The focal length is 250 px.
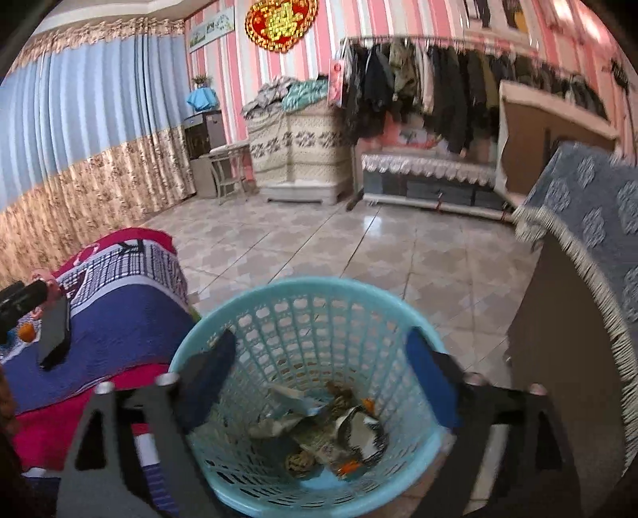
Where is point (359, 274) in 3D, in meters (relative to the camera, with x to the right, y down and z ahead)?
(0.180, 0.058, 1.123)

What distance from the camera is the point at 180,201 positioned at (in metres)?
2.597

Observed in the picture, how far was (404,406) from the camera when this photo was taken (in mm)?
231

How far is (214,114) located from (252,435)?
2900 millimetres

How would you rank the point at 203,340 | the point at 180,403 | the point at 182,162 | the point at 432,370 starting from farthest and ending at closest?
the point at 182,162
the point at 203,340
the point at 432,370
the point at 180,403

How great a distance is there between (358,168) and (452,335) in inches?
62.75

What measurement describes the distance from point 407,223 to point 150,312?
1.548 metres

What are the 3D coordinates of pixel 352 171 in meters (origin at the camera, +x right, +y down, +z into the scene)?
(0.282, -0.772, 2.009)

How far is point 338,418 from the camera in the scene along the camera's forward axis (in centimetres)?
32.2

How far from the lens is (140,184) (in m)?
2.067

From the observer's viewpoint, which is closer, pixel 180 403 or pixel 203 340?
pixel 180 403

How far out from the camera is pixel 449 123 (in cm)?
120.9

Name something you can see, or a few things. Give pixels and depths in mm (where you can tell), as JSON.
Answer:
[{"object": "light blue plastic basket", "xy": [319, 284], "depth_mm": 277}, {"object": "blue fringed cloth", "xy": [590, 223]}]

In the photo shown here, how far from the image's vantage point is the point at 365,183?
5.893ft

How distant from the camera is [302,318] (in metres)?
0.297

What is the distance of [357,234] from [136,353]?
1367mm

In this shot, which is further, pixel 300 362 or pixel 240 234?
pixel 240 234

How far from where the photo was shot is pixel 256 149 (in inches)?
74.09
